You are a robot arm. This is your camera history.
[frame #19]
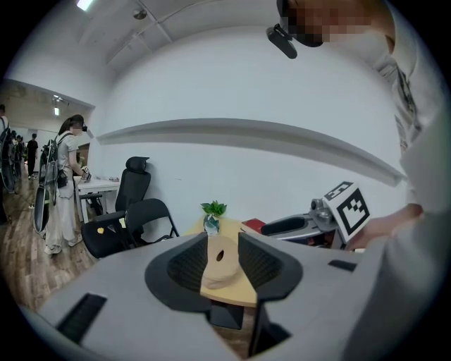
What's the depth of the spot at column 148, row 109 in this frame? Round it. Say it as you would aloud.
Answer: eighty-five centimetres
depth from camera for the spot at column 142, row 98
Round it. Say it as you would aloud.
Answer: eighty-eight centimetres
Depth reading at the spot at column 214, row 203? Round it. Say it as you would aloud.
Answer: eighty-six centimetres
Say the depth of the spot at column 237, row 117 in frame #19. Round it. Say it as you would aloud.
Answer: sixty-six centimetres
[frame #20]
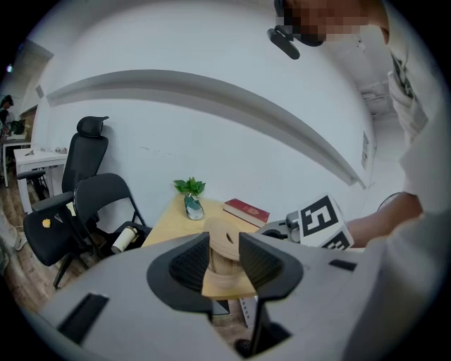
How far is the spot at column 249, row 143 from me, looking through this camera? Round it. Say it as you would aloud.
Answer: seventy-five centimetres
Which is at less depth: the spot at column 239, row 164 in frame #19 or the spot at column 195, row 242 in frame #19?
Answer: the spot at column 195, row 242 in frame #19
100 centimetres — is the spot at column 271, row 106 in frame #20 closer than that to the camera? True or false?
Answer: true
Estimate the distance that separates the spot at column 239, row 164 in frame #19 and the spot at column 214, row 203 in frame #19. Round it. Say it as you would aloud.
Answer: thirty-eight centimetres
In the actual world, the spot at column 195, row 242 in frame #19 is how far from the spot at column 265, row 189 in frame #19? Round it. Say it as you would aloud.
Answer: seventy-nine centimetres
